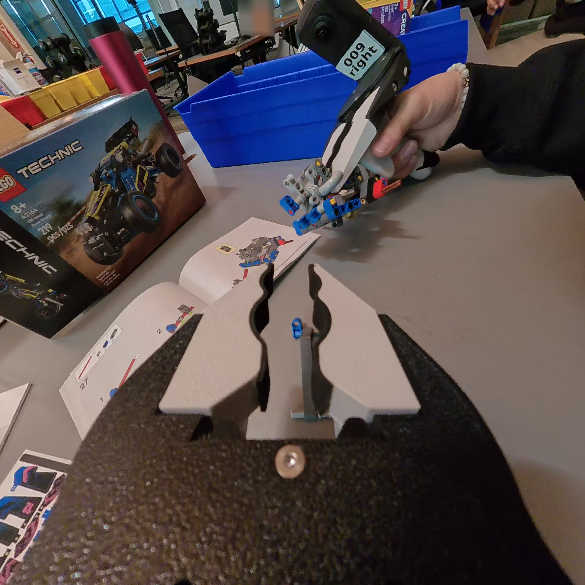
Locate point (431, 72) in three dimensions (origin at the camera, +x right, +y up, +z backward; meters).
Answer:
(0.191, 0.302, -0.336)

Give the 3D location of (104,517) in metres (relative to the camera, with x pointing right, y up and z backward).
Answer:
(-0.033, -0.039, -0.043)

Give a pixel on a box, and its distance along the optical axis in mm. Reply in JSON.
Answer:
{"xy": [95, 196], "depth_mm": 255}

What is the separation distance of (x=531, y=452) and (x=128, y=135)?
42.0cm

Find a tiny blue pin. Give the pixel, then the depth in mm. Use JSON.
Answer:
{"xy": [297, 327], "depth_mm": 193}

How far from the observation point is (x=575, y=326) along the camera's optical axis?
159mm

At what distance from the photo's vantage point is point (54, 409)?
8.11 inches

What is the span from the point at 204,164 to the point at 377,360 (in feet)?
1.761

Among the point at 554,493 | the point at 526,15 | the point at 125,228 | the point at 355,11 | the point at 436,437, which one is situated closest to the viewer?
the point at 436,437

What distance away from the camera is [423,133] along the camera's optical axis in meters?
0.257

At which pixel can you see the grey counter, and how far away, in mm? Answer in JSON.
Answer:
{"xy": [459, 285], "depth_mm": 196}

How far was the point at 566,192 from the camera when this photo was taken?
9.17 inches

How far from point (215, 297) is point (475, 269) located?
8.98 inches

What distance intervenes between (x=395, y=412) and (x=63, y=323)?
336mm

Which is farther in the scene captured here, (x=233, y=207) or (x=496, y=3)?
(x=496, y=3)

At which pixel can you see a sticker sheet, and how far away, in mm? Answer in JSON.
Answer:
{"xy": [22, 500], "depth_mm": 165}

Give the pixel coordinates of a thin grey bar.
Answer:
(306, 373)

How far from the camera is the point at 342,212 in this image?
0.188 meters

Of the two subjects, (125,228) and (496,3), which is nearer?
(125,228)

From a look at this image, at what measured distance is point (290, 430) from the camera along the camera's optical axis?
0.517ft

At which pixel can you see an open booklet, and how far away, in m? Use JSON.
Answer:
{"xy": [221, 269], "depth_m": 0.252}

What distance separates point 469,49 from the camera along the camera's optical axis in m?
0.575

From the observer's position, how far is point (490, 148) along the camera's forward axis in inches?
10.25
